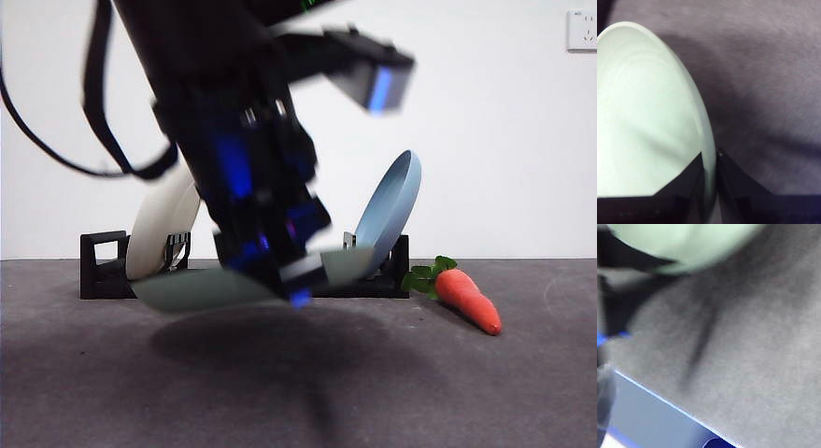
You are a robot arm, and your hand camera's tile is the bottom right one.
Question: the depth at point (598, 372)?
Answer: approx. 0.302m

Question: Please tell me the depth of point (798, 440) as seen from the camera.
Answer: approx. 0.331m

Question: Judging by depth only, is point (705, 317) nearer to the viewer than point (605, 248)? Return a boolean.
Answer: false

Question: distance from camera to point (689, 263)?
Answer: approx. 0.343m

Question: Depth of point (771, 435) from the viewer?
Answer: approx. 0.343m

Question: how far apart point (771, 435) and point (705, 317)
Answer: approx. 0.125m

Question: does point (798, 441) sit further than 0.14m away from the lens
Return a boolean.
Answer: true

